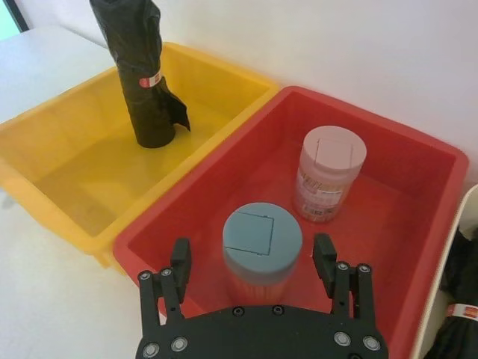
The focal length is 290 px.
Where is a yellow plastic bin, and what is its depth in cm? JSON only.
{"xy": [45, 127], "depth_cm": 29.6}
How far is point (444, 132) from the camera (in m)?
0.262
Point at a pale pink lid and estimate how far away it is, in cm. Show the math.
Pixel: (331, 169)
Edges: (303, 143), (363, 161)
Span in pixels = √((363 - 303)² + (161 - 143)²) = 63 px
Actual span ≈ 4.7 cm
Depth = focal length · actual span / span in pixels = 290 · 4.7 / 63 = 21.6 cm
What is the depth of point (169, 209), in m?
0.215
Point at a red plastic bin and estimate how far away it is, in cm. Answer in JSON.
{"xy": [418, 142], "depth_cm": 25.9}
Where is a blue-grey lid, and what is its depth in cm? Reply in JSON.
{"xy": [262, 237], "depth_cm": 17.9}
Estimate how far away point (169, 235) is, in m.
0.229
